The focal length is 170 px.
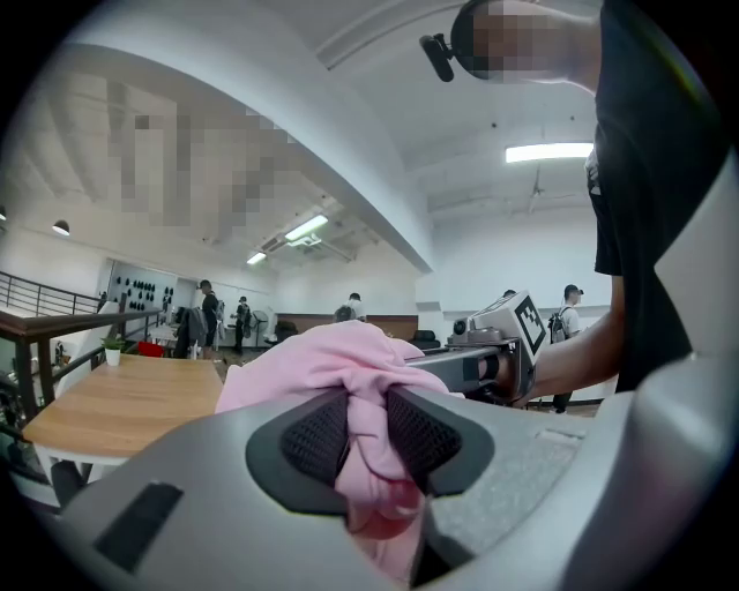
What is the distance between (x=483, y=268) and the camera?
8.469 ft

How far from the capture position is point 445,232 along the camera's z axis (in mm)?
2967

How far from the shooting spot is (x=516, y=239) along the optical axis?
2338mm

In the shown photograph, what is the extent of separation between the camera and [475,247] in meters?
2.678

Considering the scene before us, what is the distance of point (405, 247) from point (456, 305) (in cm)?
138.1

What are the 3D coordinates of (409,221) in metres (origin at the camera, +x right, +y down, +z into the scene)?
(0.500, -0.975, 2.072)

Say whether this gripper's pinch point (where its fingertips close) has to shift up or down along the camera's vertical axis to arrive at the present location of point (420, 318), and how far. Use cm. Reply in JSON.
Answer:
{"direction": "down", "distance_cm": 29.8}

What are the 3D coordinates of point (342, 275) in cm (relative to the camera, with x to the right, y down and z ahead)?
(-68.2, -57.3, 431.9)

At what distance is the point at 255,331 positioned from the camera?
16.236 ft

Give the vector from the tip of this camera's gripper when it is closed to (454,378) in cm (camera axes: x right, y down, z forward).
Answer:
(5.9, 1.0, 1.3)

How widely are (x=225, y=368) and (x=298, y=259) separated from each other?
348.2 centimetres

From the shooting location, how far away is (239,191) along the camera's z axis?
2.569 meters

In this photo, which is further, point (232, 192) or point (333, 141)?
point (232, 192)

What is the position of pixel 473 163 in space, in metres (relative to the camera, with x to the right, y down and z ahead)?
(1.413, -1.833, 1.817)

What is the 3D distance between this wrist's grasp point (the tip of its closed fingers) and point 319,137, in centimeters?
144.8

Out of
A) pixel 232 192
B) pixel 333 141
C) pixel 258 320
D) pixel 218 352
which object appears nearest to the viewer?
pixel 333 141

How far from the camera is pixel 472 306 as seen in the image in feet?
8.514

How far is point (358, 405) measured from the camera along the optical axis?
0.096 metres

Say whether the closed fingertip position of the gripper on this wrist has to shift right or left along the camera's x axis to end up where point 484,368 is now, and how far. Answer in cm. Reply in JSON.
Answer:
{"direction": "right", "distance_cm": 9.1}

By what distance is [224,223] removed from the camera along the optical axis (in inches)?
138.14

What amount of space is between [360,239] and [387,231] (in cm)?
230.8

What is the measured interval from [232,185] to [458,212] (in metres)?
4.141

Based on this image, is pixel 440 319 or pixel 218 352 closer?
pixel 440 319

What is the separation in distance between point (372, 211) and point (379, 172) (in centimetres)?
50.1

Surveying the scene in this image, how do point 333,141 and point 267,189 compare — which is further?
point 267,189

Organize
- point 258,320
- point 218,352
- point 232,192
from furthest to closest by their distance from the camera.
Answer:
point 258,320 → point 218,352 → point 232,192

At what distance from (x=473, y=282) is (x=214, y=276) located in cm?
657.7
